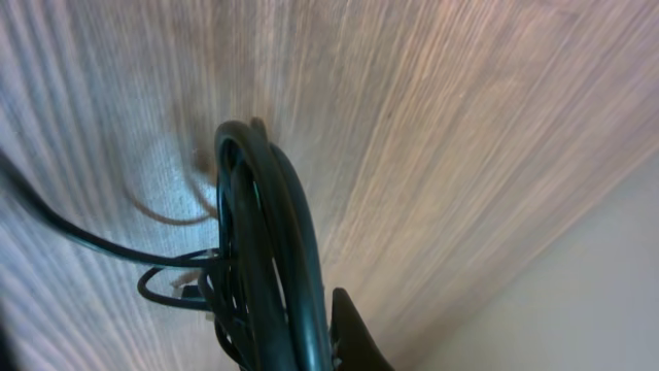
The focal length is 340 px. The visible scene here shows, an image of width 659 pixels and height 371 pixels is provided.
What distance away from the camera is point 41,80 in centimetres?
10.5

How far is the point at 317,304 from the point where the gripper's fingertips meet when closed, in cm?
3.3

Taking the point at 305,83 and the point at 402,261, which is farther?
the point at 402,261

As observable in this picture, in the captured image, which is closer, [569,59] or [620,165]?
[569,59]

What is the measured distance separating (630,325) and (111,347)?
56.5cm

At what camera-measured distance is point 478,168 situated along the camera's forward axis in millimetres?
247

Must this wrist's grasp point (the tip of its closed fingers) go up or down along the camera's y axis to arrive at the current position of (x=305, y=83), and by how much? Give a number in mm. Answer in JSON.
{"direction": "up", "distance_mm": 77}

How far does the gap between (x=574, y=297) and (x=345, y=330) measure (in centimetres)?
54.6

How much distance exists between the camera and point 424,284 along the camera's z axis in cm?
39.8

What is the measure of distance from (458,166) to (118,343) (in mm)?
272

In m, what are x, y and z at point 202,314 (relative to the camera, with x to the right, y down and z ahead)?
(-0.097, 0.097, 0.251)

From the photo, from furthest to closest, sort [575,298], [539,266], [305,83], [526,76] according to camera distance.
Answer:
[539,266] → [575,298] → [526,76] → [305,83]

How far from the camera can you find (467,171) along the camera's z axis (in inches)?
9.63

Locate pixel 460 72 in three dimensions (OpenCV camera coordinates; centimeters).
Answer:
(6.7, -5.8, 17.1)

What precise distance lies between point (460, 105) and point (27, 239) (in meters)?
0.222

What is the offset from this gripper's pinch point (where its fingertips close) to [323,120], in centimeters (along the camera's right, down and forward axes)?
(-0.2, -6.5, 6.4)

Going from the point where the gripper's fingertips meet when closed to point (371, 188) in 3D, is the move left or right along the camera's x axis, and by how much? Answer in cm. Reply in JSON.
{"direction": "right", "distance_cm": 2.7}

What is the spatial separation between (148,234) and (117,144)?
0.058m

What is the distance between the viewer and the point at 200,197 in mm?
165

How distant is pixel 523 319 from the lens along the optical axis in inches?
21.66

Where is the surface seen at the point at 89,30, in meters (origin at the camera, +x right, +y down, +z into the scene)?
(-0.073, -0.047, 0.100)

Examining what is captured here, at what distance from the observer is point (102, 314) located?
8.02 inches

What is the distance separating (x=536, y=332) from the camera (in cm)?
53.0

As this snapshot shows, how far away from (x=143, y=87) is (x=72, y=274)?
0.117 m

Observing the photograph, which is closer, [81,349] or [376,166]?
[376,166]

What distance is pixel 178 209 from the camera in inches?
6.52

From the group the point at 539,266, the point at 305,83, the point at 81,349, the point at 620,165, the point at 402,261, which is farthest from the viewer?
the point at 539,266
